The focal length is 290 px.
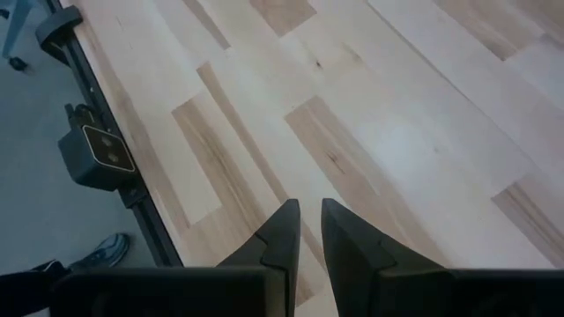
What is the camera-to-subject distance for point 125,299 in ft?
0.119

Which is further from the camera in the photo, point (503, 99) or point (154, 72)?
point (154, 72)

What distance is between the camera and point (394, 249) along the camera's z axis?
0.066 meters

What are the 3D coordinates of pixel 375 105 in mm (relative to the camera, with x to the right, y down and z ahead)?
(81, -47, 248)

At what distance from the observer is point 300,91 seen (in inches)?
10.45

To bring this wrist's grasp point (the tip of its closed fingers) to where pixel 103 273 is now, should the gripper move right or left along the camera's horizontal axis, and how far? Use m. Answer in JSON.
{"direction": "left", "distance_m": 0.033}

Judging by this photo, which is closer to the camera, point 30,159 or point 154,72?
point 154,72

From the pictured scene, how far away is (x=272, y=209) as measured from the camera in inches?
9.48

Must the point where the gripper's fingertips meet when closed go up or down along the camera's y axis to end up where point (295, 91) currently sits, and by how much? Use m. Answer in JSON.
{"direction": "up", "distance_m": 0.082}

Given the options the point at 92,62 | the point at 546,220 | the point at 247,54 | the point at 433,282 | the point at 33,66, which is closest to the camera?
the point at 433,282

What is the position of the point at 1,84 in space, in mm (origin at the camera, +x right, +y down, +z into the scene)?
(-1538, -413, 1549)

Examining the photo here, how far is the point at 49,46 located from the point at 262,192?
13.04 inches

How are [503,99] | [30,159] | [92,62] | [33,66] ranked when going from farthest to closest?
1. [33,66]
2. [30,159]
3. [92,62]
4. [503,99]

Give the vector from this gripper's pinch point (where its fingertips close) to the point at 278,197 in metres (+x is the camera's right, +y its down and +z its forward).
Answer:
(-0.014, 0.014, 0.133)

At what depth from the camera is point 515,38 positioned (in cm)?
24.1

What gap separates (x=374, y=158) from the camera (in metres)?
0.236

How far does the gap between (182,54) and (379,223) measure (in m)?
0.256

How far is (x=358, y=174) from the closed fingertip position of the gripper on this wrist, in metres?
0.136

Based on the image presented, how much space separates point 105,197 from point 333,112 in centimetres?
128.7

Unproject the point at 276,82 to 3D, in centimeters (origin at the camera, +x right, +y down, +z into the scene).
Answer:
(-0.6, -7.4, 27.2)

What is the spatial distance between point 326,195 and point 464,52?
174mm

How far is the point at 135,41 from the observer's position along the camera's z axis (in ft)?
1.051

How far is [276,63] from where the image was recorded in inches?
10.95

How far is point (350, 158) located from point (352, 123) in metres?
0.032

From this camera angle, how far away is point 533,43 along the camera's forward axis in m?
0.237

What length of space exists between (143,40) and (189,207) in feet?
0.660
